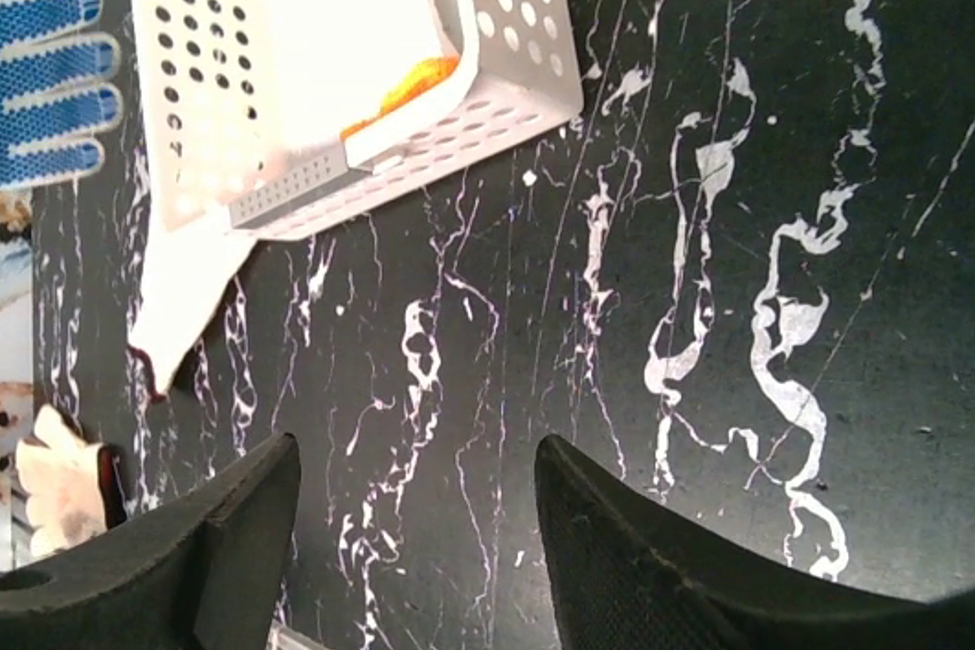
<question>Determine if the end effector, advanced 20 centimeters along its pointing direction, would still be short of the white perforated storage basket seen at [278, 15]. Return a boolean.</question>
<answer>true</answer>
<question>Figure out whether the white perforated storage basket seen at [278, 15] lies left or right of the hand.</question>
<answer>left</answer>
